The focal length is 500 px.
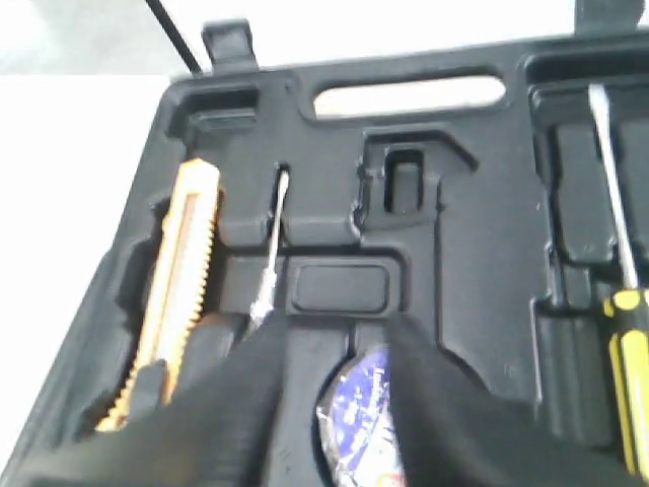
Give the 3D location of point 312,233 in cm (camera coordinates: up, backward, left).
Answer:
(-0.5, -22.3, 0.5)

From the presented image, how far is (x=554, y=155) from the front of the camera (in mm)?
218

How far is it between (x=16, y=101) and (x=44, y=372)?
0.22 m

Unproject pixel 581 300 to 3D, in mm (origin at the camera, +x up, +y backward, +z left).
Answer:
(-29, -189, -97)

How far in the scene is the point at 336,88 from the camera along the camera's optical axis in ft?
0.88

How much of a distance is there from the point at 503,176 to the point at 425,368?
145 millimetres

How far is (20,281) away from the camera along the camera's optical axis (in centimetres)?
29.4

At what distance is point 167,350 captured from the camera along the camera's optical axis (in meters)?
0.22

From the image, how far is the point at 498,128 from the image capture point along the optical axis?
225mm

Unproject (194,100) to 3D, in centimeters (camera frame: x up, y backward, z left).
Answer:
(7.2, -29.6, 7.6)

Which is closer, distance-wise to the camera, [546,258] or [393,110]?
[546,258]

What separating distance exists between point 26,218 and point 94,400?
159 mm

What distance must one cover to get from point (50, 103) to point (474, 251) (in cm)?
32.3

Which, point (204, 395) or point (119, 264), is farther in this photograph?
point (119, 264)

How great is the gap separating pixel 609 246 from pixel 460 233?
54 mm

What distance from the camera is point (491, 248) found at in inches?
7.89

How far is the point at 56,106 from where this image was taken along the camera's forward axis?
36.5cm

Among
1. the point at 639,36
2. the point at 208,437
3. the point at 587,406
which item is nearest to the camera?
the point at 208,437

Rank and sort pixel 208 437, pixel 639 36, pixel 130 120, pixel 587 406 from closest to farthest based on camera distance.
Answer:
pixel 208 437 < pixel 587 406 < pixel 639 36 < pixel 130 120

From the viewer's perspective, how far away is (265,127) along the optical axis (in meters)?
0.26

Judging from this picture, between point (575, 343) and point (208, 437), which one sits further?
point (575, 343)

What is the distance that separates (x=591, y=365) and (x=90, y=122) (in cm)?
32.9

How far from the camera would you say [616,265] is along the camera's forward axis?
19.0 cm
